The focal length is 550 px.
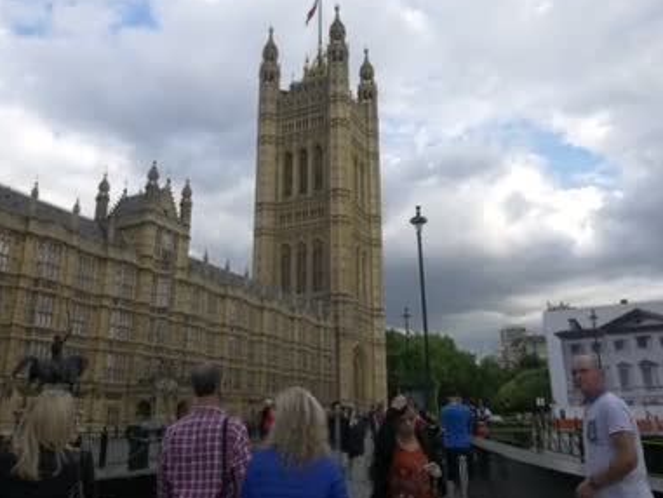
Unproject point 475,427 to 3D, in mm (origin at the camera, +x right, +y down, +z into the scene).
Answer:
(5074, 6267, 19417)

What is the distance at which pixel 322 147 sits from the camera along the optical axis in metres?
78.4

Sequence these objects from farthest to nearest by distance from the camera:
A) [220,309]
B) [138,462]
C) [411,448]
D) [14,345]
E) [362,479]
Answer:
[220,309]
[14,345]
[362,479]
[138,462]
[411,448]

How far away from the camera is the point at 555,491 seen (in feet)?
21.5

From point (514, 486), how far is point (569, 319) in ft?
178

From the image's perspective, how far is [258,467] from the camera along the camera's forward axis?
3144mm

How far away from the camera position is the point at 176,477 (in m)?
3.71

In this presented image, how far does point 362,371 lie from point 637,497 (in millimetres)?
72130

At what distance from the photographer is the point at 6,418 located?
1134 inches

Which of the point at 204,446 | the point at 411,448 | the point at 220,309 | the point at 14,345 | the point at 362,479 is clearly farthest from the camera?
the point at 220,309

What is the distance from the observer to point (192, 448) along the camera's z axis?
146 inches

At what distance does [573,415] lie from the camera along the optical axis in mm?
44382

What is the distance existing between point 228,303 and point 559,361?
108 feet

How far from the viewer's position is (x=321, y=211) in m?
75.4

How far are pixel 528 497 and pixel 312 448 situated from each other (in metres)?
5.91

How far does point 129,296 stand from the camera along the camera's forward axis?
38.2 metres

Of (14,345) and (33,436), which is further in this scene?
(14,345)

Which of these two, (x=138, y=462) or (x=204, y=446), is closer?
(x=204, y=446)

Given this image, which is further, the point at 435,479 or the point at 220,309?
the point at 220,309

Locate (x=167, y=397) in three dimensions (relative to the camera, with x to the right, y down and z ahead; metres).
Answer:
(-11.44, 10.39, 38.54)

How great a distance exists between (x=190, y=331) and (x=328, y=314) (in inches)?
1093

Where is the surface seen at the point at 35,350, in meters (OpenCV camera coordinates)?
(-16.57, 5.69, 30.88)

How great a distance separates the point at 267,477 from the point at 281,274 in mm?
73228
